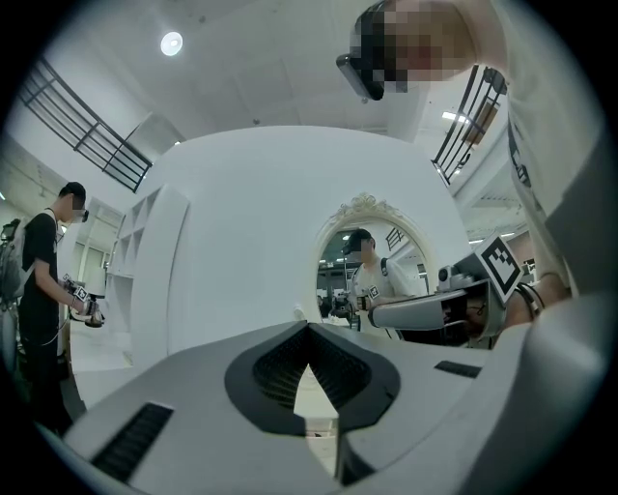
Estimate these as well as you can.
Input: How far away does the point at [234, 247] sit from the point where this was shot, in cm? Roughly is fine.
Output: 71 centimetres
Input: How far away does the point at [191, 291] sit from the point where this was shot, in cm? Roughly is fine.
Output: 68 centimetres
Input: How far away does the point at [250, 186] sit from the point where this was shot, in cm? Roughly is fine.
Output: 84 centimetres
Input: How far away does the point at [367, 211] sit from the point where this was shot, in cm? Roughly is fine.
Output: 57 centimetres
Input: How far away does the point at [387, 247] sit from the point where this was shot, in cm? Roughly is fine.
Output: 56 centimetres
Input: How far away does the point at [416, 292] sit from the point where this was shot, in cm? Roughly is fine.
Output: 47 centimetres
